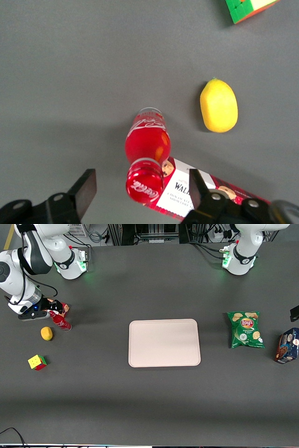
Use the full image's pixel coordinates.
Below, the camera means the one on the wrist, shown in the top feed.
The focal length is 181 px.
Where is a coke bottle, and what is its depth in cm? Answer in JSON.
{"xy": [147, 149], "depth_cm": 17.3}
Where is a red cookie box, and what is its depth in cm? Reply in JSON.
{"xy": [178, 190], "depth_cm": 29.3}
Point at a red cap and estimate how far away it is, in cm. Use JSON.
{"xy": [144, 185], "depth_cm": 13.3}
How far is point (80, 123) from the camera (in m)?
0.307
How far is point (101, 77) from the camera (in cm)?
29.4
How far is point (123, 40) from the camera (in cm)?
28.4
